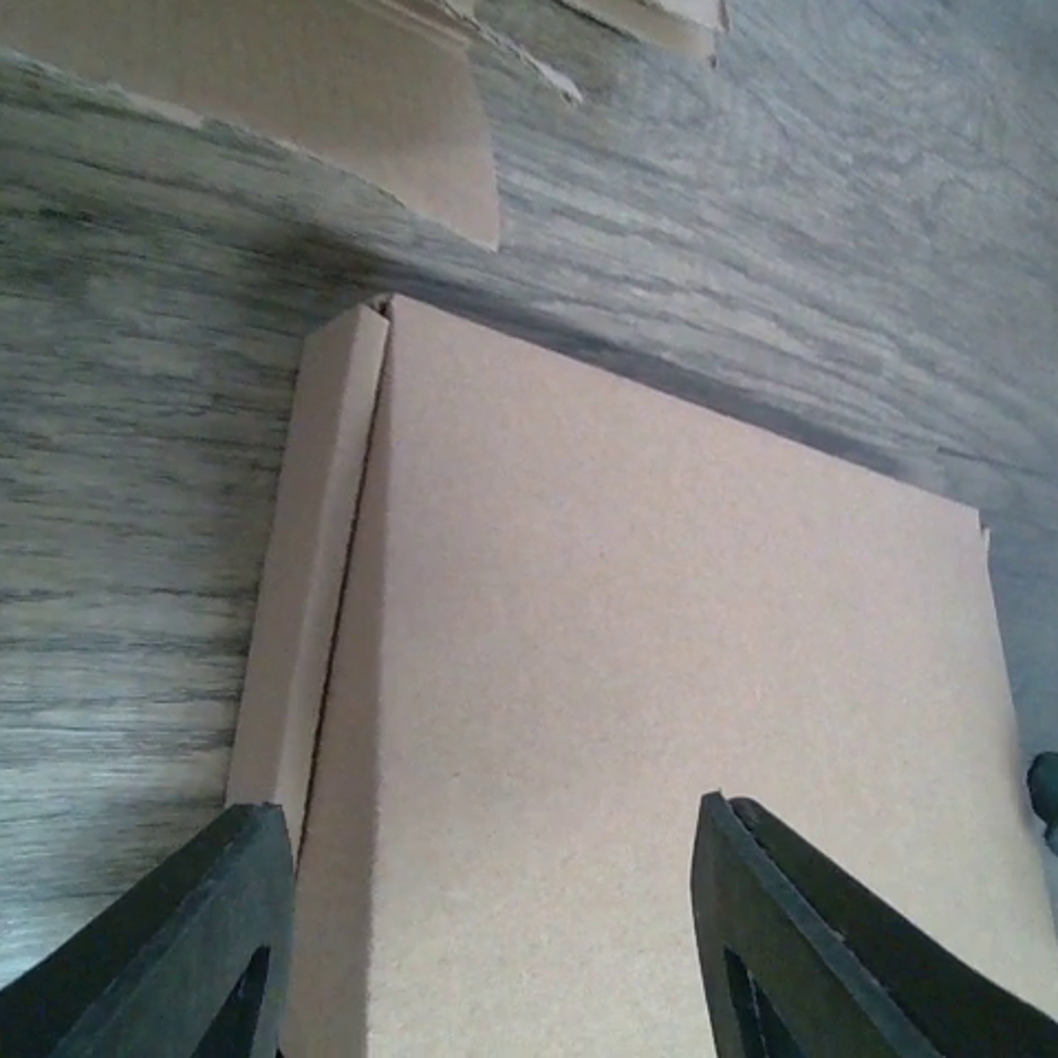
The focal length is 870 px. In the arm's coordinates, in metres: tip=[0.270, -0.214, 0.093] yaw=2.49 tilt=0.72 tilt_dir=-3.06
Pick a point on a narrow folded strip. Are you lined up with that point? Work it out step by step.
Narrow folded strip: pixel (305, 596)
Spot straight below the gripper: (325, 762)
Offset right in the picture ≈ 0.001 m
Offset up in the picture ≈ 0.026 m
Picture right, in the arm's axes = (cos(yaw), sin(yaw)) = (cos(2.49), sin(2.49)) = (-0.795, 0.606)
Picture up, in the arm's axes = (-sin(yaw), cos(yaw)) = (-0.606, -0.795)
Move = offset right × picture right + offset up × picture up = 0.001 × (-0.795, 0.606) + 0.026 × (-0.606, -0.795) = (-0.017, -0.020) m
New position = tip + move = (0.270, -0.214) + (-0.017, -0.020) = (0.253, -0.234) m
Distance to move = √((-0.017)² + (-0.020)²) = 0.026 m
Lined up (within 0.02 m)? 0.026 ≥ 0.02, so no
